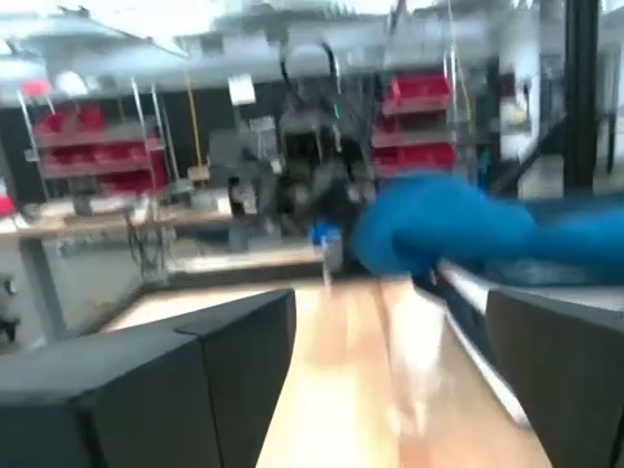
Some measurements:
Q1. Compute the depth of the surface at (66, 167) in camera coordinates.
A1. 4085mm

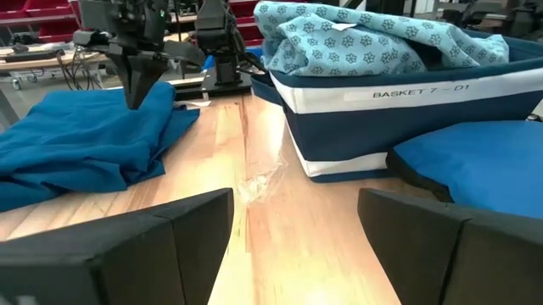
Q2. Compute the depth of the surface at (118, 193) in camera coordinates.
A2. 345mm

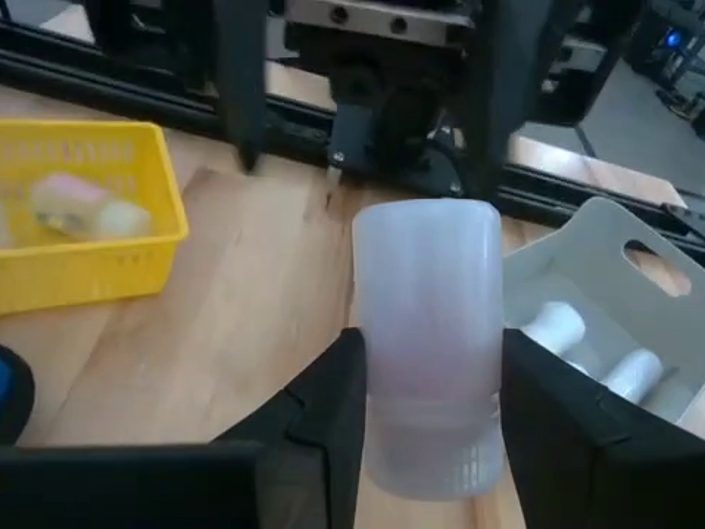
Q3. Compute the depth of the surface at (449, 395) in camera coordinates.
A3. 99mm

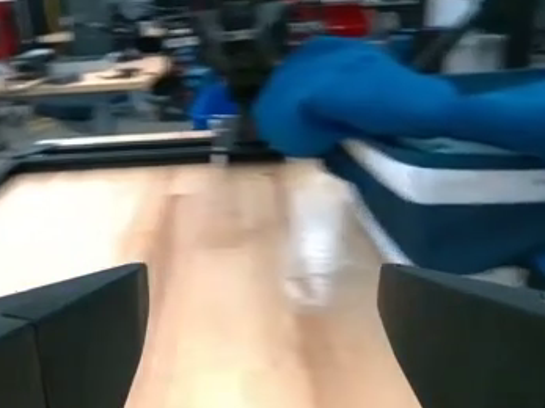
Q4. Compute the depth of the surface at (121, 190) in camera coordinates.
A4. 659mm

